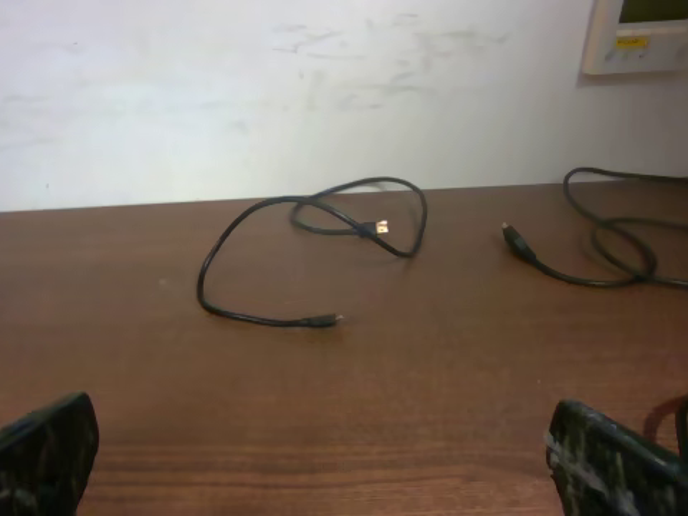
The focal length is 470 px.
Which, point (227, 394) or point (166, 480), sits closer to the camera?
point (166, 480)

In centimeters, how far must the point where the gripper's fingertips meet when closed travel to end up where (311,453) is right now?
20.7

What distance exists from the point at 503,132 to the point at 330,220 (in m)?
0.251

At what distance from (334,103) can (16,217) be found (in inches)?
17.35

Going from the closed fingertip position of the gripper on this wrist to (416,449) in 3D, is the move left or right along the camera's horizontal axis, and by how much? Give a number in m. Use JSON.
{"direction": "right", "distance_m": 0.048}

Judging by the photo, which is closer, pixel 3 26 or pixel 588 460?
pixel 588 460

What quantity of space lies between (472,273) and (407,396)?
6.79 inches

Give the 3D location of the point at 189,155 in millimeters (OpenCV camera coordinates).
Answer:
(-197, -131, 586)

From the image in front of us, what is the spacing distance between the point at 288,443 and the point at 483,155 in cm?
46.2

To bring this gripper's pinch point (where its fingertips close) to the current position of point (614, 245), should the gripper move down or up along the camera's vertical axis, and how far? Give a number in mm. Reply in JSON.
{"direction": "up", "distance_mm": 47}

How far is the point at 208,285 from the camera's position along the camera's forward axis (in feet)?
1.457

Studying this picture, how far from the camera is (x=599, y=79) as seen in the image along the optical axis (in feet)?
1.874

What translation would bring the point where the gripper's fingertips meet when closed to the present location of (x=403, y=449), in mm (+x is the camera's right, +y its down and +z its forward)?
(40, 82, 191)

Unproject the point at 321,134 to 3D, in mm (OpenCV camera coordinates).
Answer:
(-28, -156, 583)

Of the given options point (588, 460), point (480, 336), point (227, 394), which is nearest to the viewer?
point (588, 460)

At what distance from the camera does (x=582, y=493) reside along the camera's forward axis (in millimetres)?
86

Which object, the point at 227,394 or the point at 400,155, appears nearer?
the point at 227,394

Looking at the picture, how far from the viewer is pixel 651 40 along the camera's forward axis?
1.786 feet

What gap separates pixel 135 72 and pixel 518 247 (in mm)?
469

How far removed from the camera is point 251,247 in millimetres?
506

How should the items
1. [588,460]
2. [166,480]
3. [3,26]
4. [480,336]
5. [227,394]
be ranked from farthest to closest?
[3,26] → [480,336] → [227,394] → [166,480] → [588,460]

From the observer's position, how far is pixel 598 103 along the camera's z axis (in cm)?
58.7

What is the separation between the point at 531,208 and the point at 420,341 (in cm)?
29.0

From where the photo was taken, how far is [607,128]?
1.982 ft

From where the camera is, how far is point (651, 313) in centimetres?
39.5

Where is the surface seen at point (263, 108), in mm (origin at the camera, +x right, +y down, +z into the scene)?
(-99, -183, 563)

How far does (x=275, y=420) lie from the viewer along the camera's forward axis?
1.000ft
